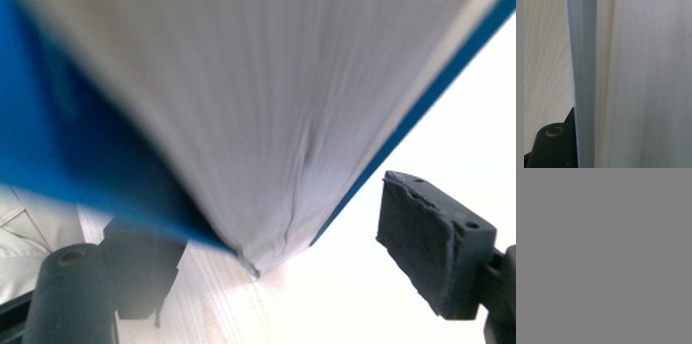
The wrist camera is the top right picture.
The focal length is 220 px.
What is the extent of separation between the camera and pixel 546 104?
297 millimetres

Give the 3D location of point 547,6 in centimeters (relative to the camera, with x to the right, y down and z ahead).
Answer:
(-8.4, -10.9, 31.3)

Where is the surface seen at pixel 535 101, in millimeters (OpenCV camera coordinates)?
(-95, 23, 300)

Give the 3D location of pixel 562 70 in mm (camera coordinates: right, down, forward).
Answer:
(-60, -18, 299)

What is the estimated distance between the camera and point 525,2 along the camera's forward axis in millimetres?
318

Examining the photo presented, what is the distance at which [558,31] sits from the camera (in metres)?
0.307

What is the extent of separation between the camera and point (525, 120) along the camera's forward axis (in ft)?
0.979

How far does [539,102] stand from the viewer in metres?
0.299

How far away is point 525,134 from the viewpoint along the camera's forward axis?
296 millimetres

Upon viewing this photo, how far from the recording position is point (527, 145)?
0.294 meters

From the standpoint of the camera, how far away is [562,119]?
291mm

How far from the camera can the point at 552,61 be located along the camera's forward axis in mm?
303
